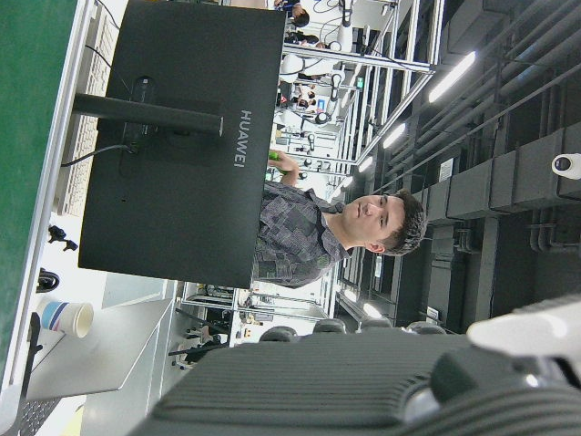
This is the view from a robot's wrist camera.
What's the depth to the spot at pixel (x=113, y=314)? about 1022 millimeters
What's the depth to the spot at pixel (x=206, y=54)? about 809 millimeters
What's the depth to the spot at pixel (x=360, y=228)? about 1189 millimeters
